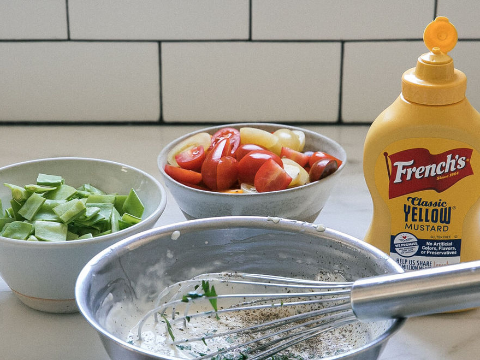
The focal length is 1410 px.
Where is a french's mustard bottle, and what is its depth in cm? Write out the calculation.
Location: (430, 164)
Endpoints: (424, 268), (437, 17)
Apparent size = sqrt((437 - 424)**2 + (268 - 17)**2) = 251 px
Physical size ~ 17.0 cm
Distance = focal length * physical size / apparent size = 1410 * 17.0 / 251 = 95.5 cm
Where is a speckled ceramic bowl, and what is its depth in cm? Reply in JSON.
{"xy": [53, 260], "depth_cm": 93.0}
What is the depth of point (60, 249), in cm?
92.2
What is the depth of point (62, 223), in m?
0.961
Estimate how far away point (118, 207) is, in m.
1.006
